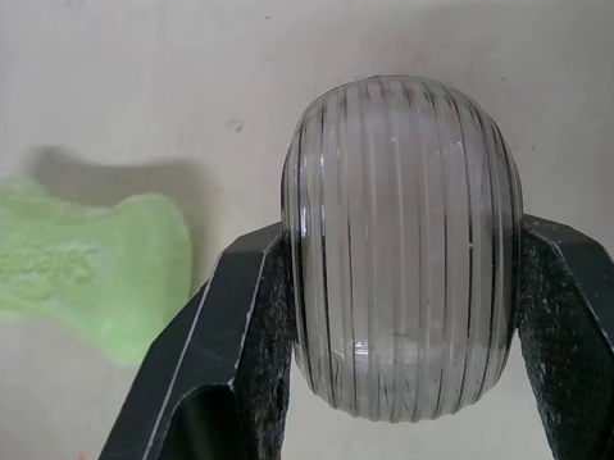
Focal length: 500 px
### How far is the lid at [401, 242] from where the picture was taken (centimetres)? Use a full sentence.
Along the camera's viewing axis, the lid at [401, 242] is 8.2 cm out.

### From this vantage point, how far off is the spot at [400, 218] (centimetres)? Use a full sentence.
Looking through the camera, the spot at [400, 218] is about 8.1 cm away.

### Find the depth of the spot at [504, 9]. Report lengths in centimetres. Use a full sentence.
In this image, the depth of the spot at [504, 9] is roughly 12.5 cm.

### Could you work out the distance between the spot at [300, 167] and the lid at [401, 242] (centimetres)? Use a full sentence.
The segment joining the spot at [300, 167] and the lid at [401, 242] has a length of 2.3 cm.

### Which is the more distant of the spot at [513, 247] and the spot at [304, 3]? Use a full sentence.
Measured from the camera, the farther of the spot at [513, 247] and the spot at [304, 3] is the spot at [304, 3].

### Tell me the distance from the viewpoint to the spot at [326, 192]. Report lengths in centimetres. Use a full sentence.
The range from the camera to the spot at [326, 192] is 8.4 cm.

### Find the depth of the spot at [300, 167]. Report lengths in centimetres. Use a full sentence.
Along the camera's viewing axis, the spot at [300, 167] is 8.9 cm out.

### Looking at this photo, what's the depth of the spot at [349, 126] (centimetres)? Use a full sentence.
The camera sees the spot at [349, 126] at a depth of 8.6 cm.

